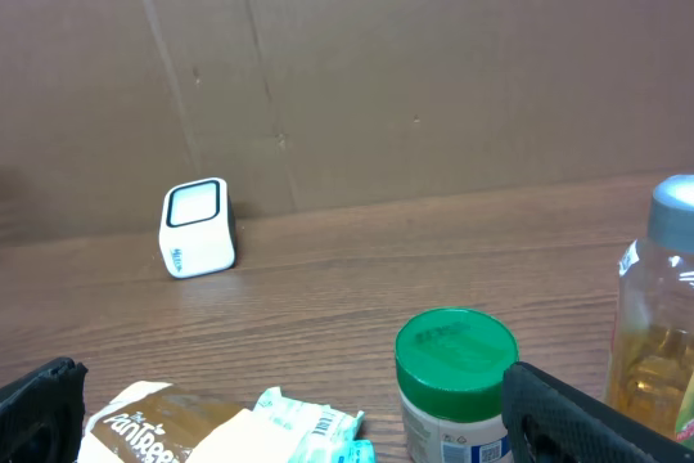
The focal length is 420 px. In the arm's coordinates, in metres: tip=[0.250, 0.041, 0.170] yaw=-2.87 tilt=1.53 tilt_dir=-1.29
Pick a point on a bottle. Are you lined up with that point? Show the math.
Bottle: pixel (661, 381)
Going straight down, the gripper lands: below the picture
Gap right in the picture ≈ 0.153 m
Gap up in the picture ≈ 0.078 m
Picture right, in the arm's axes = (cos(yaw), sin(yaw)) = (cos(-2.87), sin(-2.87)) = (-0.963, -0.268)
Picture up, in the arm's axes = (-sin(yaw), cos(yaw)) = (0.268, -0.963)
Move = gap right × picture right + gap up × picture up = 0.153 × (-0.963, -0.268) + 0.078 × (0.268, -0.963) = (-0.126, -0.116) m
New position = tip + move = (0.250, 0.041) + (-0.126, -0.116) = (0.124, -0.075) m
Distance to move = √((-0.126)² + (-0.116)²) = 0.171 m
Lined up (within 0.02 m)? 0.171 ≥ 0.02, so no
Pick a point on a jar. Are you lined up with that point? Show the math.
Jar: pixel (455, 345)
Going straight down, the gripper lands: below the picture
Gap right in the picture ≈ 0.065 m
Gap up in the picture ≈ 0.108 m
Picture right, in the arm's axes = (cos(yaw), sin(yaw)) = (cos(-2.87), sin(-2.87)) = (-0.963, -0.268)
Picture up, in the arm's axes = (-sin(yaw), cos(yaw)) = (0.268, -0.963)
Move = gap right × picture right + gap up × picture up = 0.065 × (-0.963, -0.268) + 0.108 × (0.268, -0.963) = (-0.034, -0.121) m
New position = tip + move = (0.250, 0.041) + (-0.034, -0.121) = (0.216, -0.080) m
Distance to move = √((-0.034)² + (-0.121)²) = 0.126 m
Lined up (within 0.02 m)? 0.126 ≥ 0.02, so no
